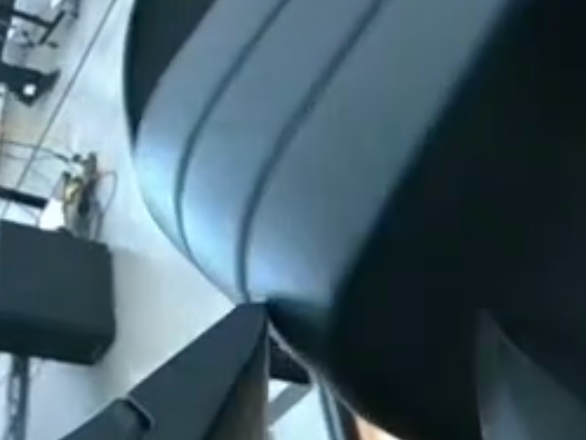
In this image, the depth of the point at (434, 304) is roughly 11.3 cm.
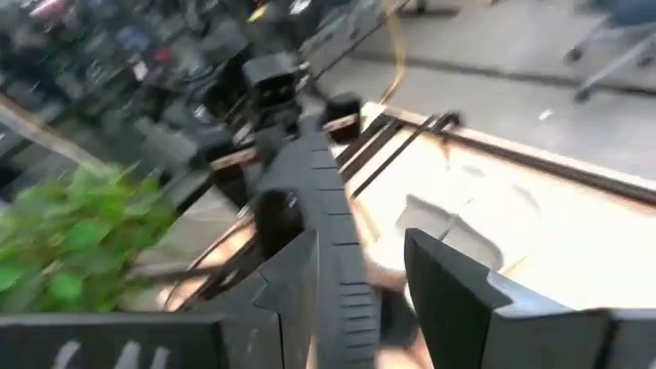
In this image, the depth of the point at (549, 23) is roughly 244.5 cm.
